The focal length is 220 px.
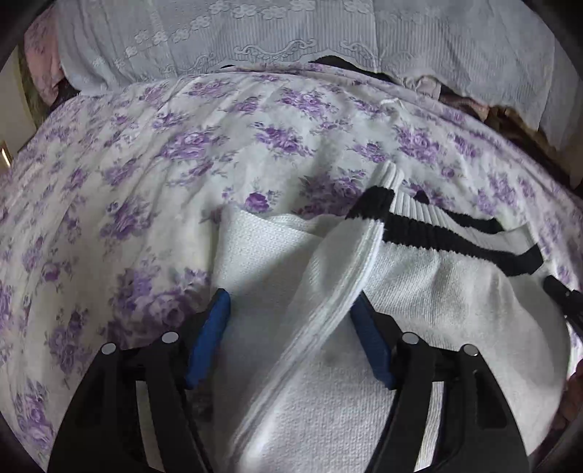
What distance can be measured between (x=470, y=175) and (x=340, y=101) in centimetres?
20.3

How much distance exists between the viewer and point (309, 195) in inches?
6.84

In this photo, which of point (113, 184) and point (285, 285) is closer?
point (285, 285)

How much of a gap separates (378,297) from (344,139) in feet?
0.593

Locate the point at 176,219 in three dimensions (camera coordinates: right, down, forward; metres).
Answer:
(-0.072, -0.013, 0.130)

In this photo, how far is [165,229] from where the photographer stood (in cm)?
12.6

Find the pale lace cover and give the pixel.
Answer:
(255, 36)

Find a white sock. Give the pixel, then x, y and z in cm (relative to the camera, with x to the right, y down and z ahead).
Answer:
(328,291), at (1.6, 2.2, 9.0)

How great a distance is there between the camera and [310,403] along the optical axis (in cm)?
7.9

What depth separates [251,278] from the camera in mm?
108

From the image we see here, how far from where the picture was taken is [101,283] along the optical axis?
0.103 metres

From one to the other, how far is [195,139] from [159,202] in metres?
0.087

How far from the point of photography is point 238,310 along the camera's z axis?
10.2cm

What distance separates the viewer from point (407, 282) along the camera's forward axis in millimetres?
110

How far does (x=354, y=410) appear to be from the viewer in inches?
2.96

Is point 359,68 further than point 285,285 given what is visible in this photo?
Yes

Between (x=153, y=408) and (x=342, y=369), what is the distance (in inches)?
3.17

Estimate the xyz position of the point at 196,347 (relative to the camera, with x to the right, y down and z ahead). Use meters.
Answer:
(-0.034, 0.040, 0.071)

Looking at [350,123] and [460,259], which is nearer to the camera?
[460,259]

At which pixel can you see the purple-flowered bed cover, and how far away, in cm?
(146, 163), 17.2 cm
